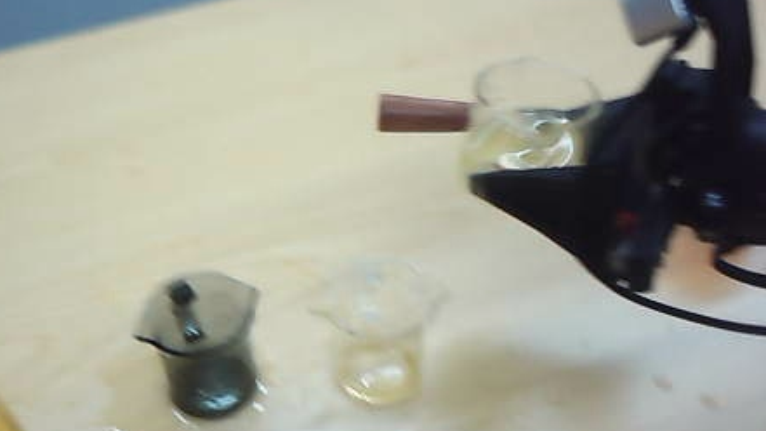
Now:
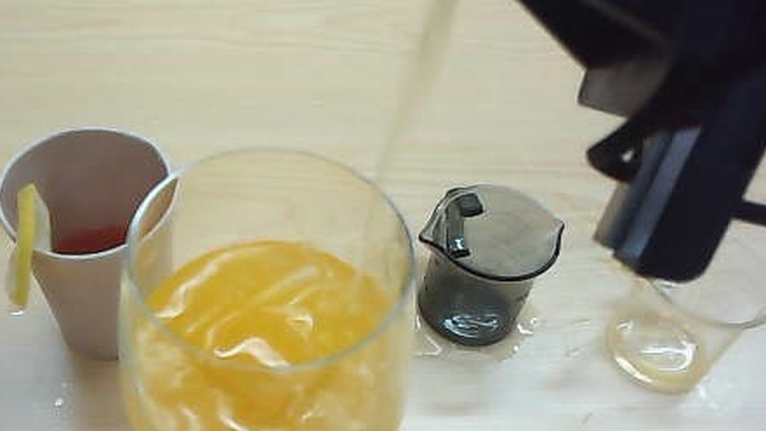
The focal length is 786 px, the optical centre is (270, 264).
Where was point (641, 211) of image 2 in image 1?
moved
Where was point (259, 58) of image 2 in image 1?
[2, 208]
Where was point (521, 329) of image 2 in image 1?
[263, 388]
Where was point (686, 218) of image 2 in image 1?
moved
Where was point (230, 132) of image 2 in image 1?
out of view
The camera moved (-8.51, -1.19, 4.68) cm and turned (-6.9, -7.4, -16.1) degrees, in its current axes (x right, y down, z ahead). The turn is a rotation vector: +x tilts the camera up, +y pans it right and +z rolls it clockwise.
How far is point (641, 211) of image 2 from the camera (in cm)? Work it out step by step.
In image 1: it moved, so can't triangulate
Depth ≈ 13.5 cm
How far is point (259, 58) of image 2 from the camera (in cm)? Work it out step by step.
In image 1: (2, 208)
Lens distortion: small
Without the rotation = (2, 208) rotated by (6.9, 7.4, 16.1) degrees = (144, 58)
Parallax in x = 144 - 259 = -115 px
Pixels from centre = 144 - 270 = -126 px
Depth = (focal length × move right - pixels from centre × move ahead) / parallax = (786 × (-8.51) - (-126) × 4.68) / (-115) = (-6688.86 - (-589.68)) / (-115) = -6099.18 / (-115) = 53.0 cm
